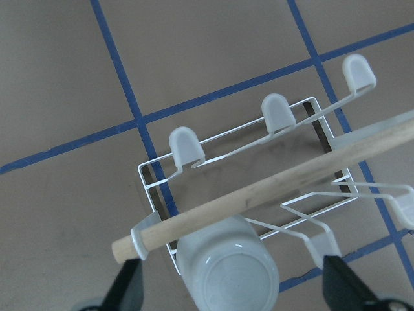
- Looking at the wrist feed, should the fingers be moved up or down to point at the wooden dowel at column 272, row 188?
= up
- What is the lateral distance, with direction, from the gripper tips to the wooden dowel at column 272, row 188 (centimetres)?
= right 2.7
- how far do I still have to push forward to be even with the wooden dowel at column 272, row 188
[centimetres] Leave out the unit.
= 2.8
